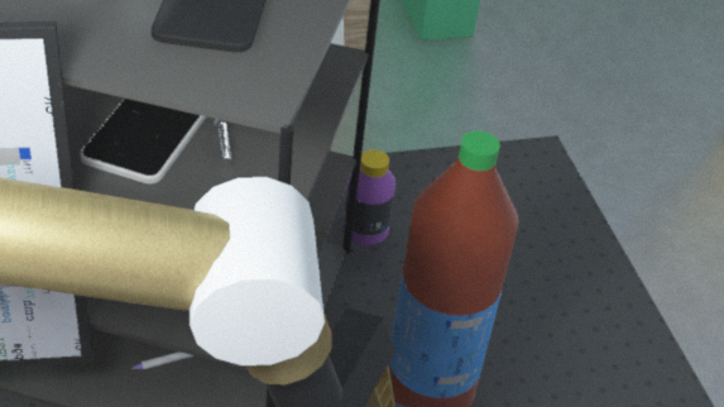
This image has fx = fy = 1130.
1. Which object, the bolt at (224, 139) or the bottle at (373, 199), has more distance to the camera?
the bottle
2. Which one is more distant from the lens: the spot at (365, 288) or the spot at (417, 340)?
the spot at (365, 288)
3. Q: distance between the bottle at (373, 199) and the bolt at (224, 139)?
about 30.1 centimeters
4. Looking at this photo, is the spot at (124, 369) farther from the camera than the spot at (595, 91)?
no
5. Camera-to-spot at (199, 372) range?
about 108.4 centimeters
